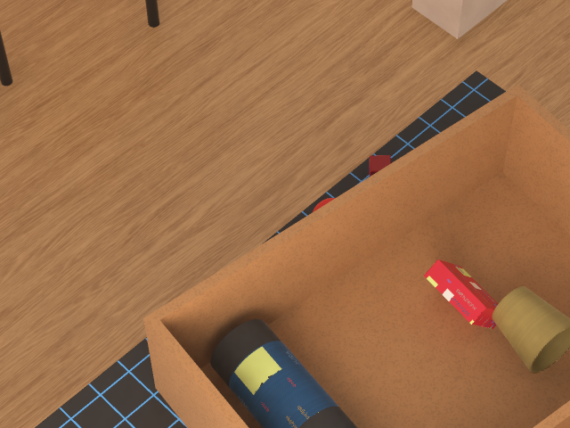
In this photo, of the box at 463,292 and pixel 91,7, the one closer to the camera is the box at 463,292.
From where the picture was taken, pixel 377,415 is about 1.79 m away.
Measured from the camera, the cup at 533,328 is 1.78 m away.
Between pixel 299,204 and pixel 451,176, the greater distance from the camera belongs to pixel 299,204.
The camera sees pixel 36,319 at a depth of 2.93 m.
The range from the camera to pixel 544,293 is 1.90 m.
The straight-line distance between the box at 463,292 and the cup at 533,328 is 0.10 m.
